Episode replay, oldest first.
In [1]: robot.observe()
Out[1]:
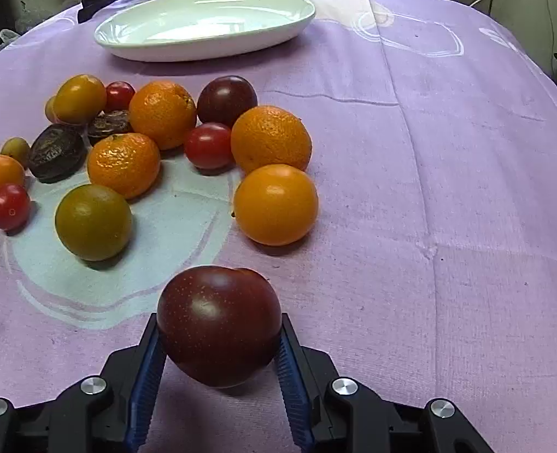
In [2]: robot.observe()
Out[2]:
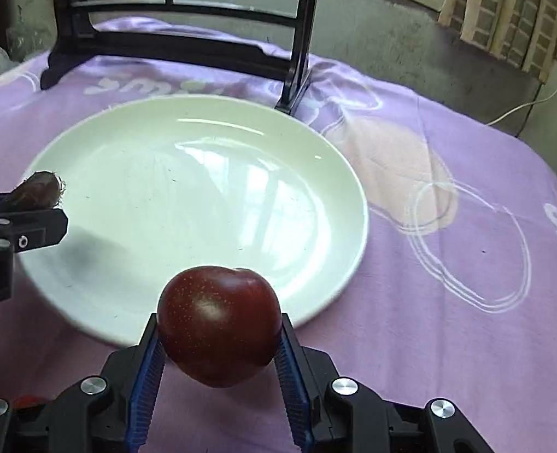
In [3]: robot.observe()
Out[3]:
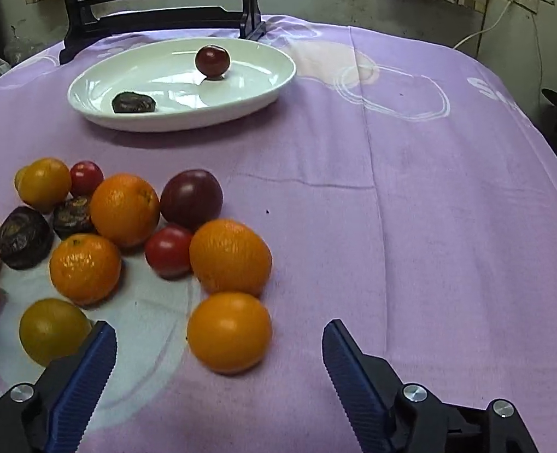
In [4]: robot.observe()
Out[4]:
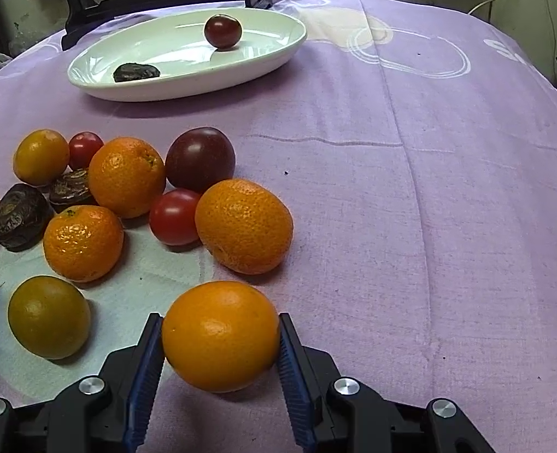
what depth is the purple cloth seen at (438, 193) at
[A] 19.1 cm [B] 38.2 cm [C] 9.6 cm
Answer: [A]
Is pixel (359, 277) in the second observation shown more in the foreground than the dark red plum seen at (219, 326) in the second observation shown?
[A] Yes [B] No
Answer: [B]
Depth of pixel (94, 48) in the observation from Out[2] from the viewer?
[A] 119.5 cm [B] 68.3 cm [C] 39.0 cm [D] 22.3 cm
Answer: [C]
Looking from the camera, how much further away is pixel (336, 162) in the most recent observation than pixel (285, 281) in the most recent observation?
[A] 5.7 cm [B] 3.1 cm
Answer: [A]
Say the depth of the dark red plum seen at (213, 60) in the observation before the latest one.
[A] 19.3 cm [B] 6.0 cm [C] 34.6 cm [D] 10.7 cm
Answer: [C]
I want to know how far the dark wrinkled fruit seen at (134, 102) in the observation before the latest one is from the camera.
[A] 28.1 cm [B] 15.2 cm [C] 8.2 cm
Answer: [A]
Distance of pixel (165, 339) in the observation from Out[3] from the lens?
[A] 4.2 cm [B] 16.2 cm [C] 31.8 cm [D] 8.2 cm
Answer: [B]
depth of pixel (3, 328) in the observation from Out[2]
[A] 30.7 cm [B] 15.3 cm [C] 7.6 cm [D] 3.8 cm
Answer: [B]
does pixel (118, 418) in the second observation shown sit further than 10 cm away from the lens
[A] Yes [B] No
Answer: [B]
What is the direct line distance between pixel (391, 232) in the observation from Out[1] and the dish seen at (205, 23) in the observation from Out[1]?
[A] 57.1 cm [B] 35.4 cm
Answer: [B]
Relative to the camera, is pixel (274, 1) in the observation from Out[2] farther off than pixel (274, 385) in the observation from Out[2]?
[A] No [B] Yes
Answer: [B]
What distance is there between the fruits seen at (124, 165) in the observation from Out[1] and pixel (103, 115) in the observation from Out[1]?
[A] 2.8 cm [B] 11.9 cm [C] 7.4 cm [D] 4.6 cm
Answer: [C]
